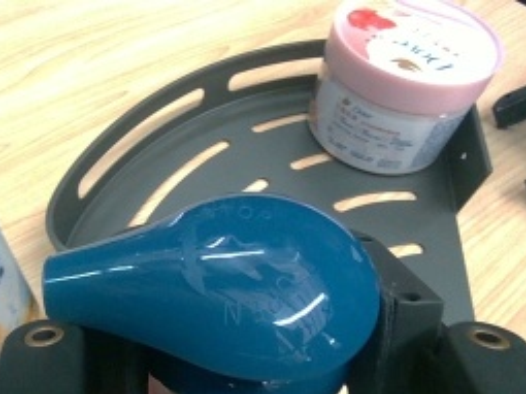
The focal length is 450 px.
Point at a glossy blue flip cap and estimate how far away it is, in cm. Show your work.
Location: (238, 285)
Endpoints: (44, 287), (378, 287)
Apparent size = 378 - 44 = 334 px
Real size ≈ 5.6 cm
Depth = focal length × real size / apparent size = 450 × 5.6 / 334 = 7.5 cm
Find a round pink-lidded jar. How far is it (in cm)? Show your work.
Location: (411, 60)
Endpoints: (325, 59), (468, 106)
Apparent size = √((468 - 325)² + (106 - 59)²) = 151 px
Real size ≈ 8.3 cm
Depth = focal length × real size / apparent size = 450 × 8.3 / 151 = 24.7 cm
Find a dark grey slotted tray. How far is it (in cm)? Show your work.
Location: (248, 155)
Endpoints: (107, 130), (470, 197)
Apparent size = √((470 - 107)² + (197 - 130)²) = 369 px
Real size ≈ 21.8 cm
Depth = focal length × real size / apparent size = 450 × 21.8 / 369 = 26.6 cm
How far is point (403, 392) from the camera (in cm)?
7.8
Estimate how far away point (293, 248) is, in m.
0.072
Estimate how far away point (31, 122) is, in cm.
30.1
